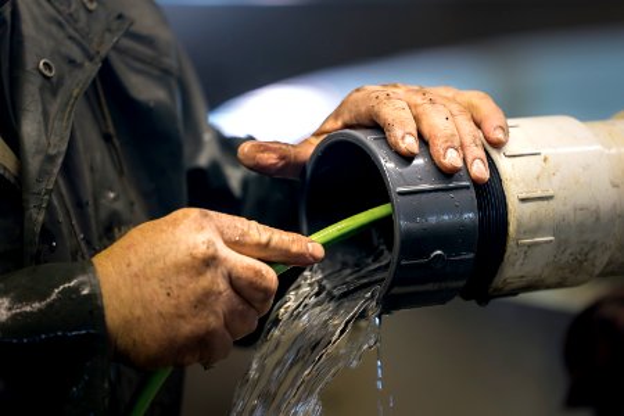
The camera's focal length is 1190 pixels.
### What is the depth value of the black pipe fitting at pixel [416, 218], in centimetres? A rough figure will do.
85 cm, roughly.

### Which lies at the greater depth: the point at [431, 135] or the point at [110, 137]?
Probably the point at [110, 137].

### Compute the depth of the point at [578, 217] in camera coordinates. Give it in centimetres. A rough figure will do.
Around 90 cm.

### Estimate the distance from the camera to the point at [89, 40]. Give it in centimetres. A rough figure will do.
Around 104 cm.

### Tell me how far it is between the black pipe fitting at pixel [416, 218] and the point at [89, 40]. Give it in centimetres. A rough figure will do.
I'd say 36 cm.

